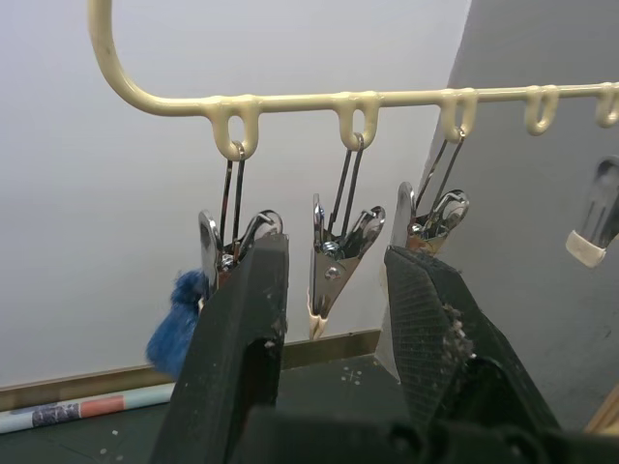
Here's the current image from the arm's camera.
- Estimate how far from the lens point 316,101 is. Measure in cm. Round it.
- 17 centimetres
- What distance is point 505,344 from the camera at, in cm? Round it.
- 7 centimetres
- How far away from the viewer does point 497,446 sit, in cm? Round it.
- 5 centimetres
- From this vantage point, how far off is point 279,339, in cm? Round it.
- 7 centimetres
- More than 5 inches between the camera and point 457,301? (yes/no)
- no
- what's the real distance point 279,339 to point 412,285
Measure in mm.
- 34 millimetres
